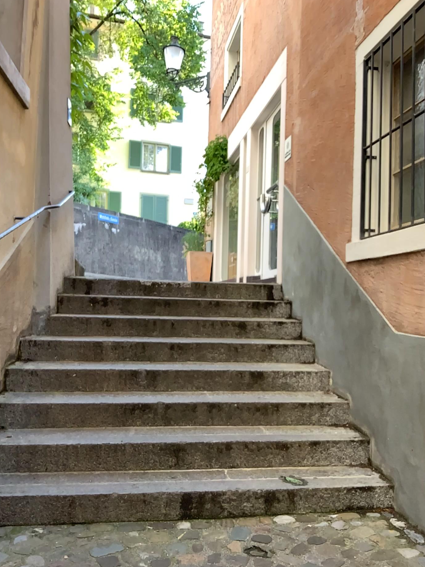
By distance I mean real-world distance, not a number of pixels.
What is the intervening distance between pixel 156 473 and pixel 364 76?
9.31 ft

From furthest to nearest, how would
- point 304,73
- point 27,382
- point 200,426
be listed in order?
point 304,73
point 27,382
point 200,426

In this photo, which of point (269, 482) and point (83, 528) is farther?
point (269, 482)

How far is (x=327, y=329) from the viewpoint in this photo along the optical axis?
3.75m

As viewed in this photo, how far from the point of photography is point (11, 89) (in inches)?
127

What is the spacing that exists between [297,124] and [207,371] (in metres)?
2.55

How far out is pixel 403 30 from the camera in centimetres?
296

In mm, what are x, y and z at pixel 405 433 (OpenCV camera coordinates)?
(1021, 793, 2612)

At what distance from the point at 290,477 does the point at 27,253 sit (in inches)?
91.8

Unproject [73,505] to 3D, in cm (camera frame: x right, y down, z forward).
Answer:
(-70, 111, 248)

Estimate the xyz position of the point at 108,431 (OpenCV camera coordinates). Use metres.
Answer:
(-0.62, 0.89, 2.97)

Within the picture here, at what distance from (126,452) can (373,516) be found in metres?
1.38

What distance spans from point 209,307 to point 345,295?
56.8 inches

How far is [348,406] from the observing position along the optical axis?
3.36 meters

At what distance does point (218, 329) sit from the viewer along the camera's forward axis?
4187 millimetres

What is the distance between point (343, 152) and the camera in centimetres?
357

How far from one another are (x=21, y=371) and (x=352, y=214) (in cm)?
251

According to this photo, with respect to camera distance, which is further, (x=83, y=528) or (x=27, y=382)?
(x=27, y=382)

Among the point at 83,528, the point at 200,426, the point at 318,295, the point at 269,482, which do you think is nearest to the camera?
the point at 83,528

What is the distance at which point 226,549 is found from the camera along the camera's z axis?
88.9 inches

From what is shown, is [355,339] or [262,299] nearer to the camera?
[355,339]

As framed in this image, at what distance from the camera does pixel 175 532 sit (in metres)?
2.39

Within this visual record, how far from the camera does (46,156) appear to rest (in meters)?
3.94
